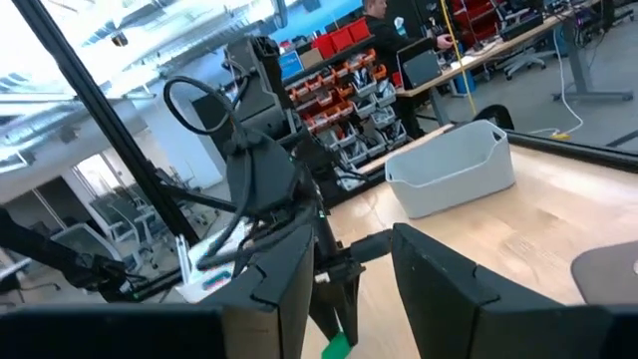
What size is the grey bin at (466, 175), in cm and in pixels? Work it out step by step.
Real size ≈ 18.2 cm
Edges: (392, 189), (509, 148)
Size in pixels = √((509 - 392)² + (189 - 148)²) = 124 px
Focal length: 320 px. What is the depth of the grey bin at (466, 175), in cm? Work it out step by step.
Distance = focal length × real size / size in pixels = 320 × 18.2 / 124 = 47.0 cm
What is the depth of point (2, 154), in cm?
392.7
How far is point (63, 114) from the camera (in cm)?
398.1
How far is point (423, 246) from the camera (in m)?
0.09
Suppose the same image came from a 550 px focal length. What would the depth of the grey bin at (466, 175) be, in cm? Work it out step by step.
Distance = focal length × real size / size in pixels = 550 × 18.2 / 124 = 80.7 cm
